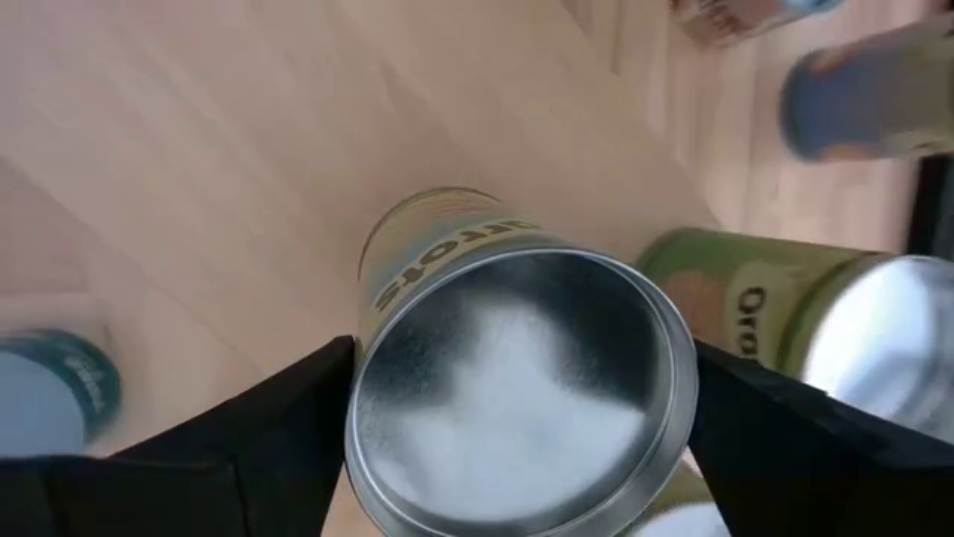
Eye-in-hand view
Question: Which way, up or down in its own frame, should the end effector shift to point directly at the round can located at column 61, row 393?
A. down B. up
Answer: A.

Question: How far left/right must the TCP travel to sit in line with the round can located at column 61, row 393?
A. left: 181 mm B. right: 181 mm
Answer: A.

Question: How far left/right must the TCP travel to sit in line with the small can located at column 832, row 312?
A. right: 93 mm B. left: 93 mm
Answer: A.

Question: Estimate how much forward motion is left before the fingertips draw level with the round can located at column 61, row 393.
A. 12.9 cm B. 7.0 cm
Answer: B.

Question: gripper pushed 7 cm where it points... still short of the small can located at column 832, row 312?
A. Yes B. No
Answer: B.

